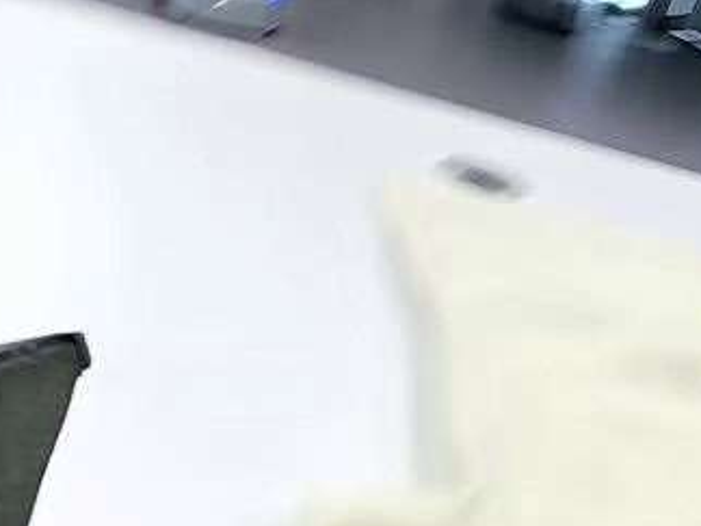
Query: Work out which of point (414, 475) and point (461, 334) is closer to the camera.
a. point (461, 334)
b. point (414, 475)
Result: b.
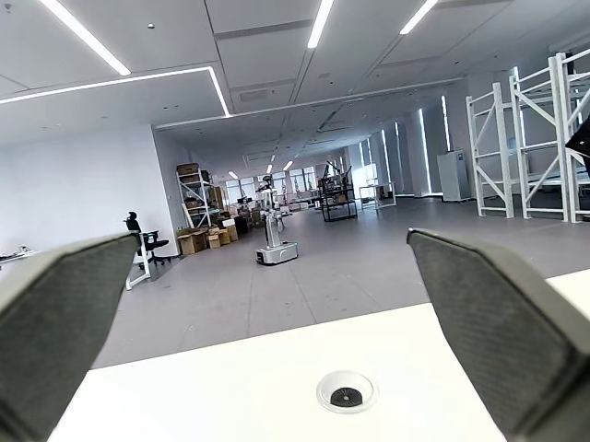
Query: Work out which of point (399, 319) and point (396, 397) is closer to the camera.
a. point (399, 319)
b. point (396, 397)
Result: b.
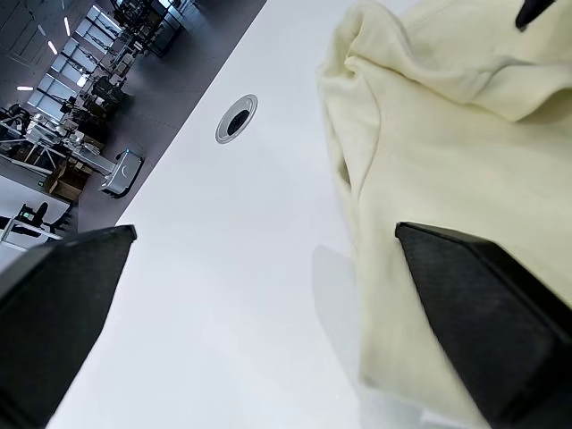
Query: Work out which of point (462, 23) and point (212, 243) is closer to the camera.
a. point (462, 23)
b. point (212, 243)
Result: a.
